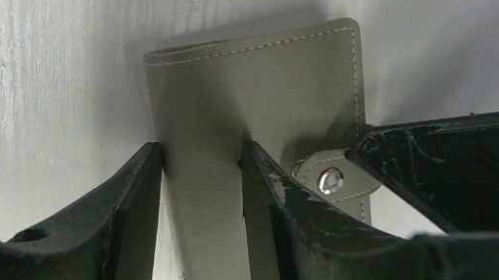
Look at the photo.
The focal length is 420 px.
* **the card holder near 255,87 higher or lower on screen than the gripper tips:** higher
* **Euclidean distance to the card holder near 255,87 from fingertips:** 30 millimeters
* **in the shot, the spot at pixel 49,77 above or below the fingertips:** above
